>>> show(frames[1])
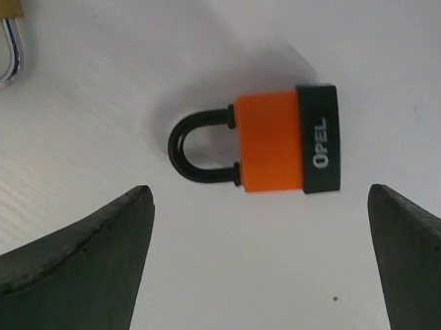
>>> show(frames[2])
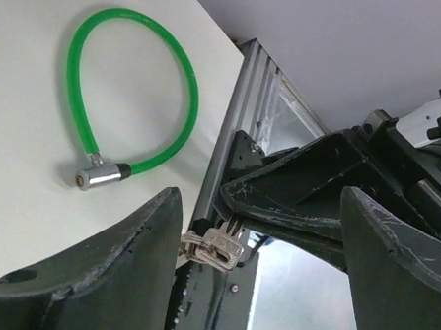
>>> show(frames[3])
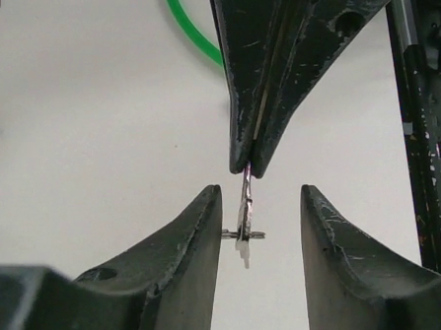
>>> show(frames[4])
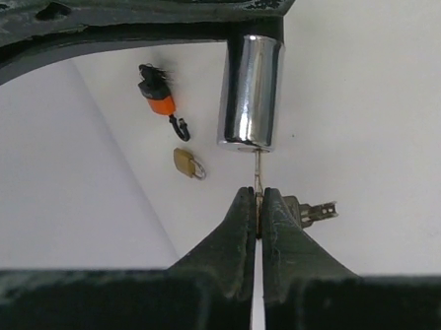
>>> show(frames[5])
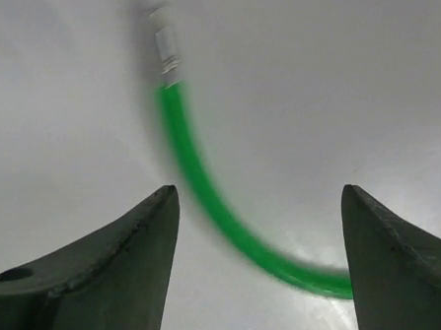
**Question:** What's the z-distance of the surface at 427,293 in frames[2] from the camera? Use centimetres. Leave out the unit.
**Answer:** 6.8

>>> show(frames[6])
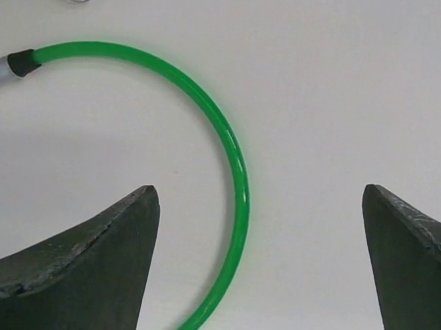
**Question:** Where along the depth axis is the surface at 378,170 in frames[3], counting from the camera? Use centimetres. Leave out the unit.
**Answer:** 40.0

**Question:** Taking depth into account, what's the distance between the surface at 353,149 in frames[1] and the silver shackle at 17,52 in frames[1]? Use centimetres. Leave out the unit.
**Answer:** 15.0

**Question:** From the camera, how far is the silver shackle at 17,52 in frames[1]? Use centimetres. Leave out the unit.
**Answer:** 17.9

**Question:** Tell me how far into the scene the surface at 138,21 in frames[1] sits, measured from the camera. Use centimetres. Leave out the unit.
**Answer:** 17.9

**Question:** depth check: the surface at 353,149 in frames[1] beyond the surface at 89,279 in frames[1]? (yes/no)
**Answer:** Yes.

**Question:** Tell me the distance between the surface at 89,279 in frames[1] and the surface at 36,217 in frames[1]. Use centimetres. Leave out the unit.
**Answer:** 11.4

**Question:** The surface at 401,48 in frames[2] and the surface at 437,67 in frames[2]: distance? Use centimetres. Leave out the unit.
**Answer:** 8.3

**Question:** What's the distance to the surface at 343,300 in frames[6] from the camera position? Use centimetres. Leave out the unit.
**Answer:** 33.2

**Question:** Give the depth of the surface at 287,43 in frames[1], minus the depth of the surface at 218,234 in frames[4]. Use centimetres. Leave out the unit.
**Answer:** 8.1

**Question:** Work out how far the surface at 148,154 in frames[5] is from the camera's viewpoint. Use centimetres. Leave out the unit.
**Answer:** 20.0

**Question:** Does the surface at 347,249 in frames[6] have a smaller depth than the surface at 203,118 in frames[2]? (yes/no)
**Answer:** Yes.

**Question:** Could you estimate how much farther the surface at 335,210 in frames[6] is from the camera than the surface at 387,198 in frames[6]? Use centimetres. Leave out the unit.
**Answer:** 20.4

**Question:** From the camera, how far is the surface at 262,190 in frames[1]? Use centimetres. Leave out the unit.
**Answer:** 18.1

